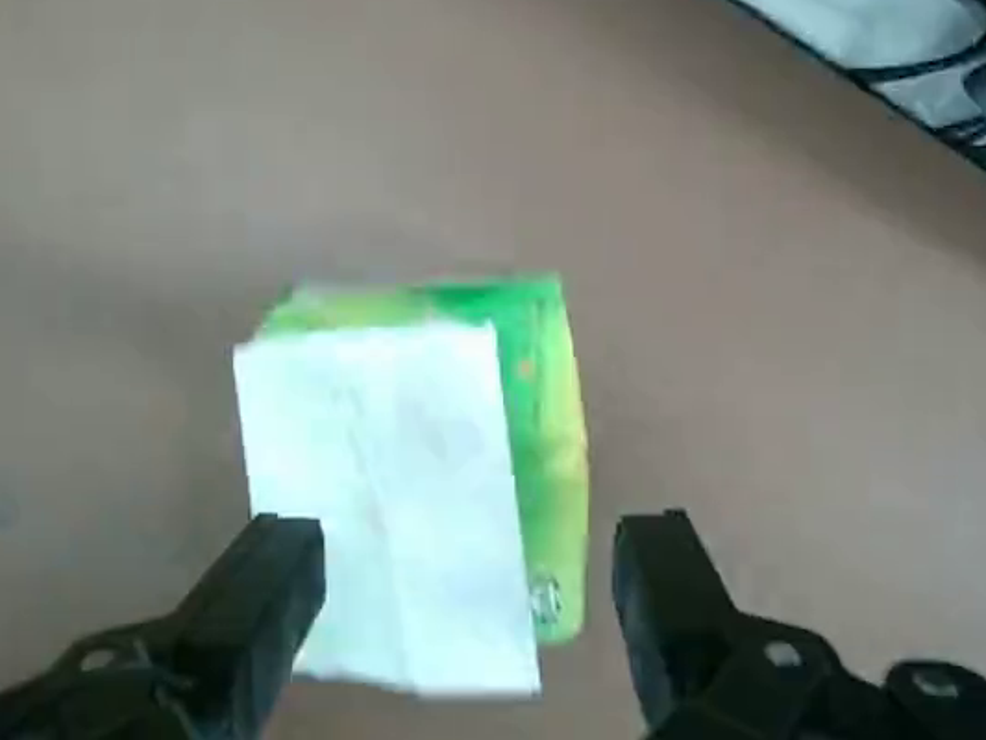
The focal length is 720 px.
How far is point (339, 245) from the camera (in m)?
0.28
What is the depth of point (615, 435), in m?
0.31
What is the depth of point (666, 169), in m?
0.31
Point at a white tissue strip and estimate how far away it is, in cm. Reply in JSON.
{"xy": [376, 437], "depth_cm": 22.2}
